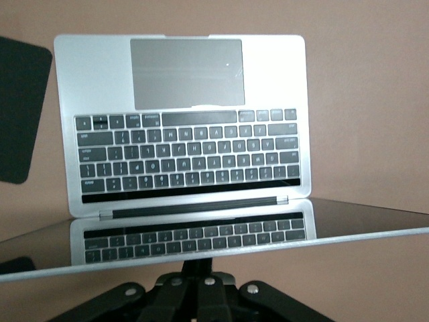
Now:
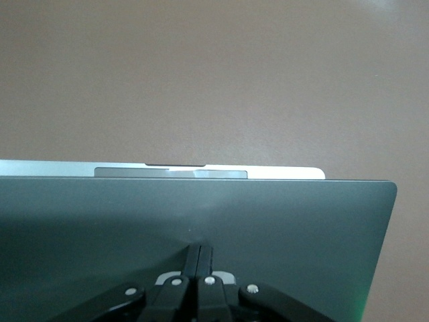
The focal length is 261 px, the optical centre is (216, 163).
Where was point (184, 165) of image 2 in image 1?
[193, 36]
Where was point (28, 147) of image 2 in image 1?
[83, 26]
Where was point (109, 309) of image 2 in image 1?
on the gripper
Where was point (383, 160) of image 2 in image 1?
[359, 29]
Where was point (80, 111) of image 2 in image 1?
out of view
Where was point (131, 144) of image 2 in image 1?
[153, 21]
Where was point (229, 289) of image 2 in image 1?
on the gripper
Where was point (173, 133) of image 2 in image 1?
[184, 12]
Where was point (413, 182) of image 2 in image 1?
[386, 47]
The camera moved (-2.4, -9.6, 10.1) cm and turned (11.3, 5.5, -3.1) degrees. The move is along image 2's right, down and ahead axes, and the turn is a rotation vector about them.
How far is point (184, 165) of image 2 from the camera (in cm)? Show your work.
In image 1: (193, 36)
Lens distortion: small
Without the rotation = (193, 36) rotated by (-11.3, -5.5, 3.1) degrees = (175, 92)
Parallax in y = 92 - 165 = -73 px
Pixels from centre = 92 - 163 = -71 px
Depth = (focal length * move down - pixels from centre * move ahead) / parallax = (261 * (-9.6) - (-71) * 10.1) / (-73) = (-2505.6 - (-717.1)) / (-73) = -1788.5 / (-73) = 24.5 cm
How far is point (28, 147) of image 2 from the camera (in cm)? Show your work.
In image 1: (83, 26)
Lens distortion: small
Without the rotation = (83, 26) rotated by (-11.3, -5.5, 3.1) degrees = (69, 74)
Parallax in y = 74 - 147 = -73 px
Pixels from centre = 74 - 163 = -89 px
Depth = (focal length * move down - pixels from centre * move ahead) / parallax = (261 * (-9.6) - (-89) * 10.1) / (-73) = (-2505.6 - (-898.9)) / (-73) = -1606.7 / (-73) = 22.0 cm
